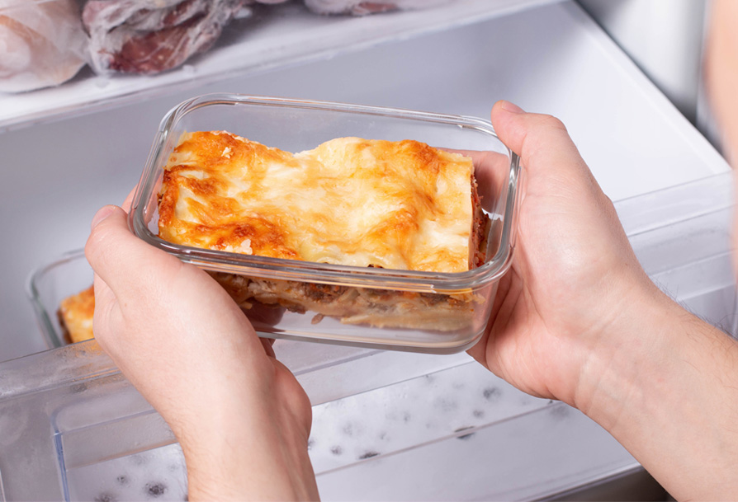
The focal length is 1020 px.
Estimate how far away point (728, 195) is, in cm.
62.5
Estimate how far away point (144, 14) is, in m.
0.60
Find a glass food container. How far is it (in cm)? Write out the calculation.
Position in the image: (348, 279)
Endpoints: (150, 153), (500, 275)
Size in the image = sqrt((500 - 150)^2 + (275 - 153)^2) = 371 px
True size: about 18.5 cm
Distance from the camera = focal length * true size / size in the image = 1020 * 18.5 / 371 = 50.9 cm
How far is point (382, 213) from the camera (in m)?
0.52
